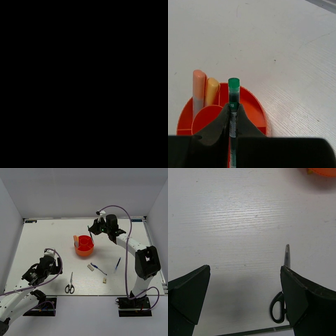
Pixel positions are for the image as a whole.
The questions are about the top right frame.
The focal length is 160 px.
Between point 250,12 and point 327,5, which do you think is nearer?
point 327,5

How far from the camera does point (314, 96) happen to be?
322mm

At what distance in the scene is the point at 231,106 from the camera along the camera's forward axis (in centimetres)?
13.5

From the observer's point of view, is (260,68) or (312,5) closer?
(260,68)

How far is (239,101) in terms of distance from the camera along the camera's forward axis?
5.53 inches

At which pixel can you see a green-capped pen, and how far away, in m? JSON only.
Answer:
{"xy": [233, 87], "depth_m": 0.132}

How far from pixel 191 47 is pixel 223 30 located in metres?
0.10

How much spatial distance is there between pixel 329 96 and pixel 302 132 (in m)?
0.09

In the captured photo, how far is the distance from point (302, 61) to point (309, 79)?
0.04 meters

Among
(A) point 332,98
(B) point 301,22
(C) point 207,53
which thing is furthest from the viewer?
(C) point 207,53

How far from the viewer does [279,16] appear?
0.41 metres

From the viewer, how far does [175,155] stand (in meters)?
0.03

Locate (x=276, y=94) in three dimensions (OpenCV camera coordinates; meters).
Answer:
(0.051, 0.022, 0.340)

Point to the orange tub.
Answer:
(255, 108)

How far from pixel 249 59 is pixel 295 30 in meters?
0.12

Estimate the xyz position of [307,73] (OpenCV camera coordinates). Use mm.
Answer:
(113, -21, 341)

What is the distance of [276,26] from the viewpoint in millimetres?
400

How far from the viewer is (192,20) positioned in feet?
1.56

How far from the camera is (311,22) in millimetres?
382
